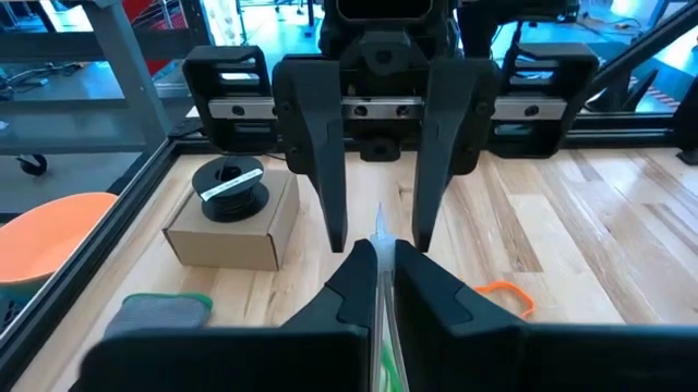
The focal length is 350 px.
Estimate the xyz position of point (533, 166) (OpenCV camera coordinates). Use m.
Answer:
(0.246, -0.045, 0.475)

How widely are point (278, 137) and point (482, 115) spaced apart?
10.5 cm

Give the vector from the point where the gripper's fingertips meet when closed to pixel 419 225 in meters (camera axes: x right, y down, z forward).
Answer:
(0.012, -0.010, 0.005)

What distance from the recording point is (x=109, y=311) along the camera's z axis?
1.047 feet

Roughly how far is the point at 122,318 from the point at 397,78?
28.4 cm

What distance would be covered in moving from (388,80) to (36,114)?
2143mm

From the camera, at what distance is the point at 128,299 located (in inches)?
11.75

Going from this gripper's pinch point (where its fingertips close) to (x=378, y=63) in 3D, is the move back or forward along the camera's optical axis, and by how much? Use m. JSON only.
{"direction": "forward", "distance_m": 0.055}

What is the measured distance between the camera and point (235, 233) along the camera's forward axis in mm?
324

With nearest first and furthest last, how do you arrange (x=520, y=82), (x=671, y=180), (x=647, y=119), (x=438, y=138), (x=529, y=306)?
(x=438, y=138)
(x=520, y=82)
(x=529, y=306)
(x=671, y=180)
(x=647, y=119)

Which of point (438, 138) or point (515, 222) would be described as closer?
point (438, 138)

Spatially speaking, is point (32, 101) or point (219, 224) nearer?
point (219, 224)

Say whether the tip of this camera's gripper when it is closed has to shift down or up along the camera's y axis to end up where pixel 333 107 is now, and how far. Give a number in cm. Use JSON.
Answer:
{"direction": "up", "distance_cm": 5.7}

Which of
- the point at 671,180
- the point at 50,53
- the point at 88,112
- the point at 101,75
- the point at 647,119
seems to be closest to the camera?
the point at 671,180

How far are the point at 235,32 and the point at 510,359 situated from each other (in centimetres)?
326.5

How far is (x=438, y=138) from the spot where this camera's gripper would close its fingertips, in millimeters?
54

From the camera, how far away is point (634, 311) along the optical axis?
0.990 ft

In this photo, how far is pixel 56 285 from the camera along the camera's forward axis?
327 millimetres

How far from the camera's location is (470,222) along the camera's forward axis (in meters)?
0.395

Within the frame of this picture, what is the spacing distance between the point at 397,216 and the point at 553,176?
219mm

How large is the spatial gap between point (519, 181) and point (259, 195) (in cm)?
32.3

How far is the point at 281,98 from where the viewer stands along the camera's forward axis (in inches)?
6.06

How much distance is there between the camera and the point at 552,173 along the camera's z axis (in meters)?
0.460

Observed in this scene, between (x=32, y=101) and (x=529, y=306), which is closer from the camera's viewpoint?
(x=529, y=306)

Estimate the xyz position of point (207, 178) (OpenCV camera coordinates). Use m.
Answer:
(-0.136, -0.020, 0.333)

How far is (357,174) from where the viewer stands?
1.552 feet

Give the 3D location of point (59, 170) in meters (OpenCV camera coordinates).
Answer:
(-1.645, -0.162, 1.969)
